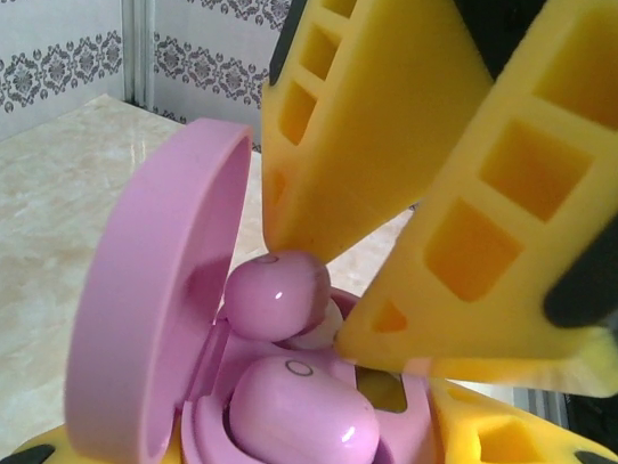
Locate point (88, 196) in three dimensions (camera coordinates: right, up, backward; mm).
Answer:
(-272, 44, -552)

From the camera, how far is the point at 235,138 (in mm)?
68

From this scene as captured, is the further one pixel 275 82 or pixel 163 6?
pixel 163 6

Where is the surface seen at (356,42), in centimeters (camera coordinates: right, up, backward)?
(0.8, 3.1, -7.4)

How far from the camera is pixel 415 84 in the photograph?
8.4 centimetres

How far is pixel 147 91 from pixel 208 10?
0.20 m

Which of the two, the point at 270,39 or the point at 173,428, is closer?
the point at 173,428

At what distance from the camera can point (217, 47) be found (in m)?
0.74

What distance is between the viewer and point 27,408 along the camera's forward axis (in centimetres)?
34.1

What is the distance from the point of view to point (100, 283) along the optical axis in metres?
0.05

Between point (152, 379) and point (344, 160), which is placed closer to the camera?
point (152, 379)

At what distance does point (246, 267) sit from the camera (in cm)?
8.0

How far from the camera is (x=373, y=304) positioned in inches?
2.57

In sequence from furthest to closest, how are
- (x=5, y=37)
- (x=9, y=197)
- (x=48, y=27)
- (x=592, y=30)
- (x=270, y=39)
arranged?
1. (x=270, y=39)
2. (x=48, y=27)
3. (x=5, y=37)
4. (x=9, y=197)
5. (x=592, y=30)

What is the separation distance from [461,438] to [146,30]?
32.85 inches

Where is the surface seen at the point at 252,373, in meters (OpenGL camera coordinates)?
(-0.008, -0.020, -0.063)

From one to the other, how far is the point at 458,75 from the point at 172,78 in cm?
79.6

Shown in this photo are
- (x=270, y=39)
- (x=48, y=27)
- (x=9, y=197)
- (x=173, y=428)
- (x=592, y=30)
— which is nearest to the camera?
(x=592, y=30)

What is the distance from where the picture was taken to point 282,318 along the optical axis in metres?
0.08

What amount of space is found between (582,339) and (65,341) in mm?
434

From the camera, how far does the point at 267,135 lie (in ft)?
0.31

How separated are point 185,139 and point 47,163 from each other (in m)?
0.62
